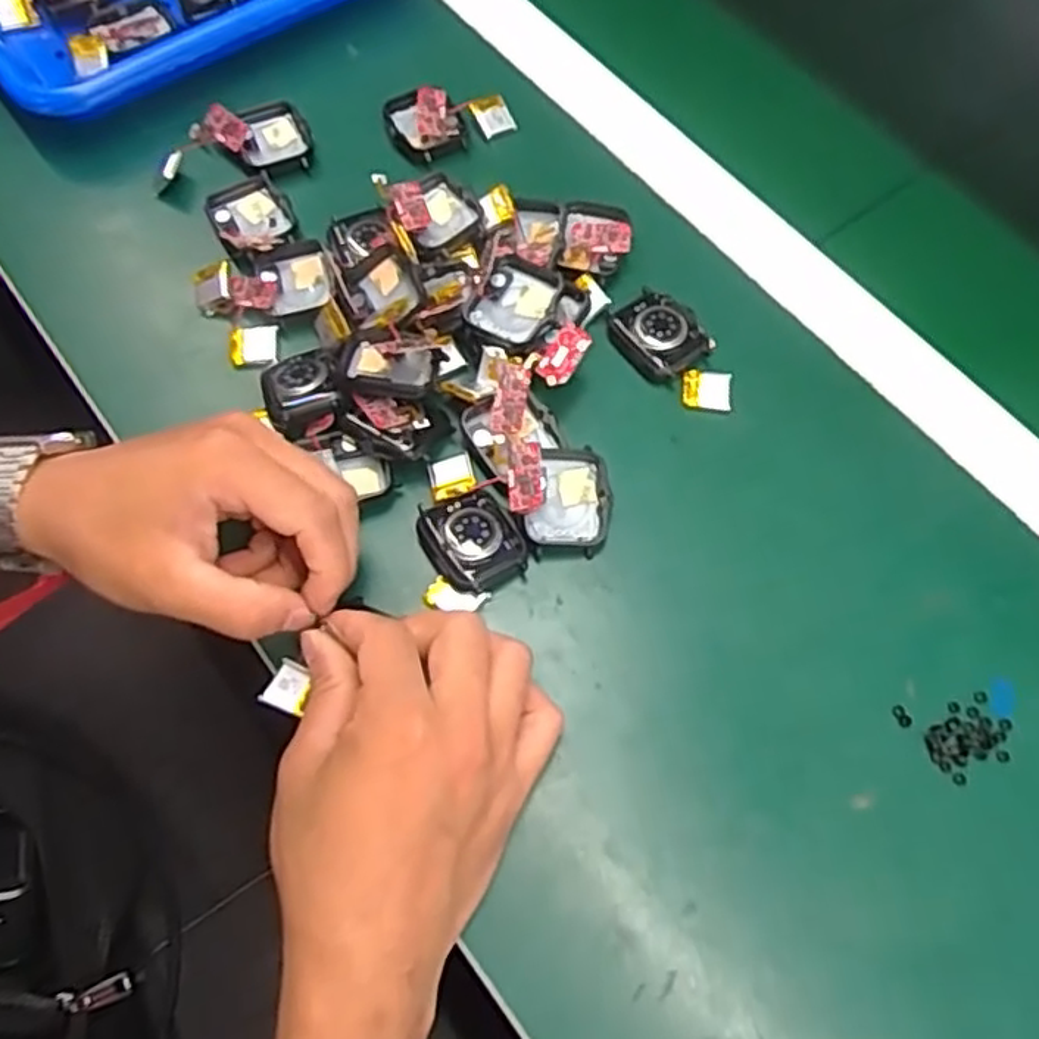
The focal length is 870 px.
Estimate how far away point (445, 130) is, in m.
0.47
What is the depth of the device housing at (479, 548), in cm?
37.2
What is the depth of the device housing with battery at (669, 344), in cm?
42.1
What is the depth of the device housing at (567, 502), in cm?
37.9
